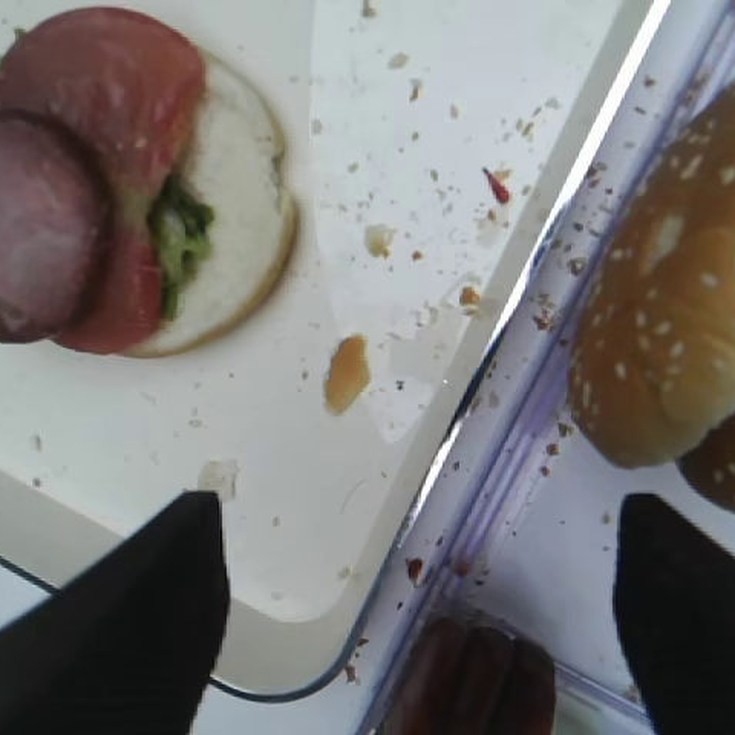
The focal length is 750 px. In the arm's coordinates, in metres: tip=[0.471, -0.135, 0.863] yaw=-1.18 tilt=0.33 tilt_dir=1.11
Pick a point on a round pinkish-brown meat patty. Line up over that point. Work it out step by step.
Round pinkish-brown meat patty: at (17, 195)
Spot straight below the gripper: (492, 419)
Gap right in the picture ≈ -0.111 m
Gap up in the picture ≈ 0.059 m
Picture right, in the arm's axes = (cos(yaw), sin(yaw)) = (cos(-1.18), sin(-1.18)) = (0.381, -0.925)
Picture up, in the arm's axes = (-sin(yaw), cos(yaw)) = (0.925, 0.381)
Move = gap right * picture right + gap up * picture up = -0.111 * (0.381, -0.925) + 0.059 * (0.925, 0.381) = (0.012, 0.125) m
Goal = tip + move = (0.471, -0.135) + (0.012, 0.125) = (0.483, -0.010) m
Distance to move = sqrt(0.012^2 + 0.125^2) = 0.126 m
Lined up to begin with (within 0.02 m)? 0.126 >= 0.02, so no
